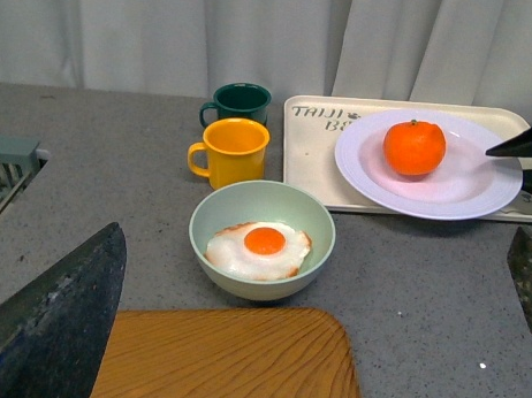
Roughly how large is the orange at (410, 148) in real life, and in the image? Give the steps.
Actual size ≈ 7.2 cm
Edges: (385, 155), (444, 140)
Size in the image = √((444 - 385)² + (155 - 140)²) = 61 px
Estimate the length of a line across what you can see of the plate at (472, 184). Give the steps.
Actual size ≈ 22.4 cm
Edges: (335, 147), (521, 181)
Size in the image = √((521 - 335)² + (181 - 147)²) = 189 px
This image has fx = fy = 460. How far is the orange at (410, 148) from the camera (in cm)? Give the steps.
Distance from the camera = focal length · actual size / size in the image = 460 · 7.2 / 61 = 54.3 cm
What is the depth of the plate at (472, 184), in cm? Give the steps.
Distance from the camera = focal length · actual size / size in the image = 460 · 22.4 / 189 = 54.5 cm
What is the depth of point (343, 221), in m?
0.52
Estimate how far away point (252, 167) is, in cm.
52.7
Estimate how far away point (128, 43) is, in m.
0.71
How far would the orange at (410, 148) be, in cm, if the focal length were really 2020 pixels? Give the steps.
Distance from the camera = focal length · actual size / size in the image = 2020 · 7.2 / 61 = 238.4 cm
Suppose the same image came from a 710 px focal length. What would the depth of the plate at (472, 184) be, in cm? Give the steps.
Distance from the camera = focal length · actual size / size in the image = 710 · 22.4 / 189 = 84.1 cm
